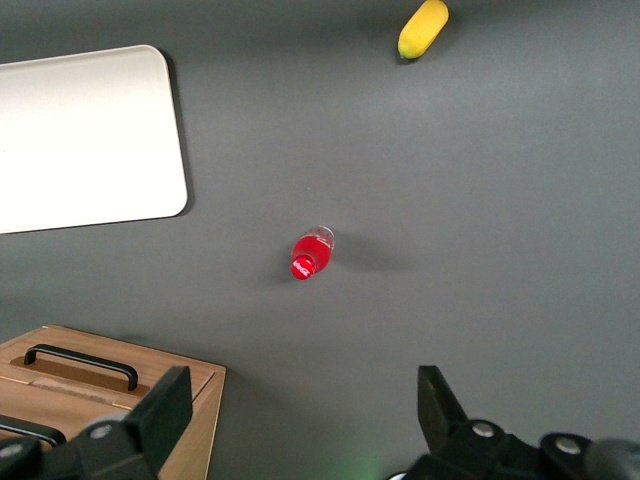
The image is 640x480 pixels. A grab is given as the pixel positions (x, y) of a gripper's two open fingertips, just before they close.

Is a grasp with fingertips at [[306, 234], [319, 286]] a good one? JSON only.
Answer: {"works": true}

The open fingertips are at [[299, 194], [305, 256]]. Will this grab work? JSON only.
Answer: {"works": false, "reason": "finger_hits_object"}

